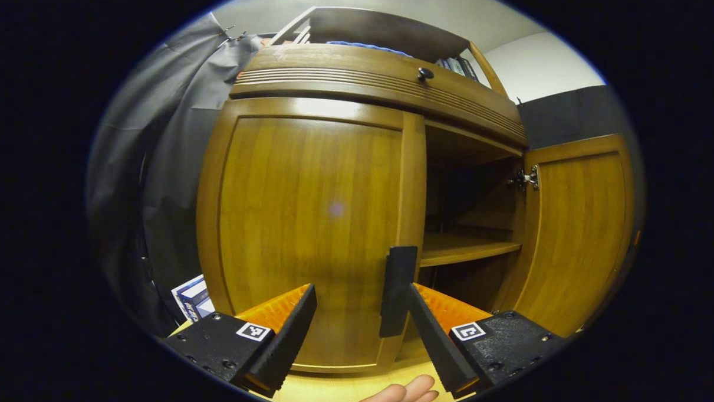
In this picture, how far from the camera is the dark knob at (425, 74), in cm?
20.4 cm

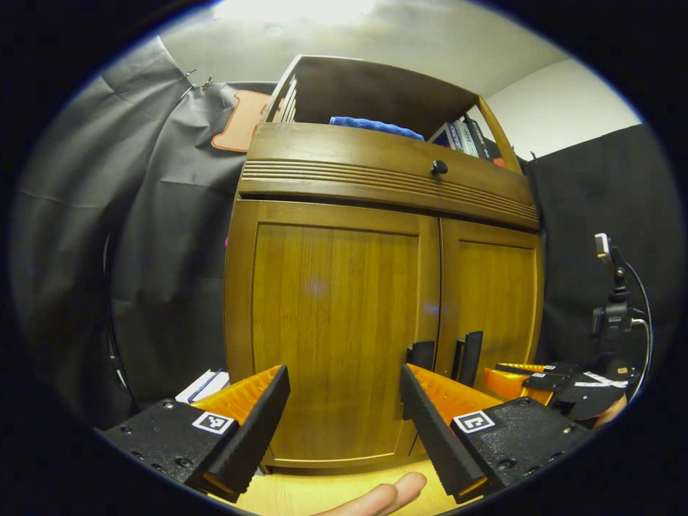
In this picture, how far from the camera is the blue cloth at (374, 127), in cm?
32.9 cm

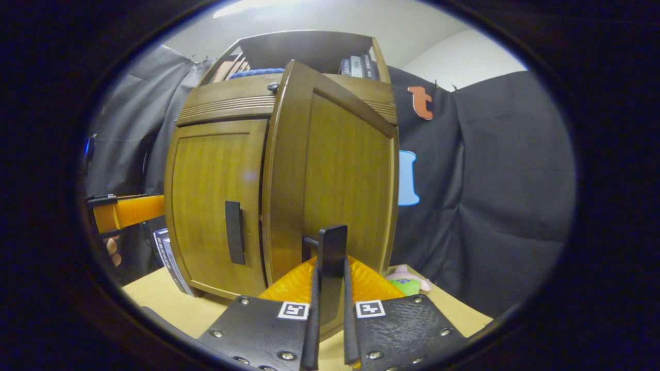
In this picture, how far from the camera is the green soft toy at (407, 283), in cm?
43.3 cm

